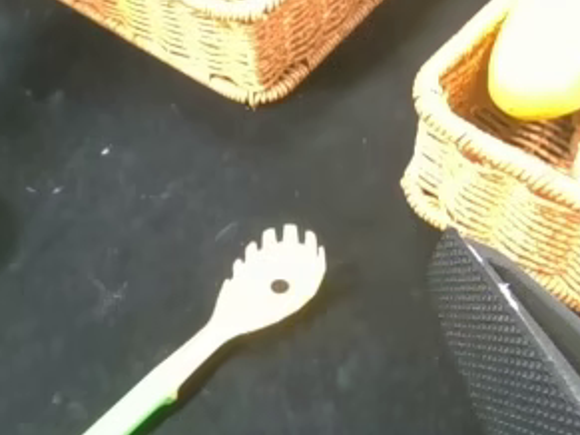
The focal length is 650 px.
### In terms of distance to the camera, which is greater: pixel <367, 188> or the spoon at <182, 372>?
pixel <367, 188>

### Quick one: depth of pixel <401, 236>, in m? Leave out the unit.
0.329

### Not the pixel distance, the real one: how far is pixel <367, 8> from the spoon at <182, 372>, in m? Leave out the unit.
0.244

